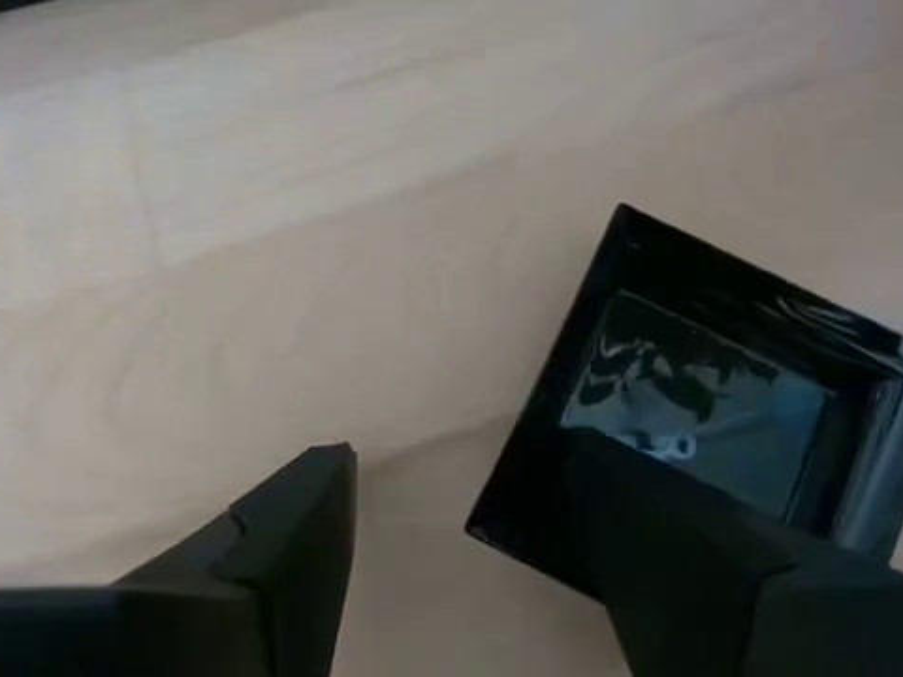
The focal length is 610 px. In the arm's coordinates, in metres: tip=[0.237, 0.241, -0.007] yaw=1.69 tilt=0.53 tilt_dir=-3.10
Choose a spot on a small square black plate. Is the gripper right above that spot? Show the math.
Small square black plate: pixel (727, 373)
Where the gripper would land: (455, 451)
Gap right in the picture ≈ 0.047 m
Gap up in the picture ≈ 0.013 m
Picture right, in the arm's axes = (cos(yaw), sin(yaw)) = (cos(1.69), sin(1.69)) = (-0.119, 0.993)
Picture up, in the arm's axes = (-sin(yaw), cos(yaw)) = (-0.993, -0.119)
Move = gap right · picture right + gap up · picture up = 0.047 · (-0.119, 0.993) + 0.013 · (-0.993, -0.119) = (-0.019, 0.045) m
Target = tip + move = (0.237, 0.241) + (-0.019, 0.045) = (0.218, 0.286) m
Length of the move = √((-0.019)² + 0.045²) = 0.049 m
Lined up (within 0.02 m)? 0.049 ≥ 0.02, so no
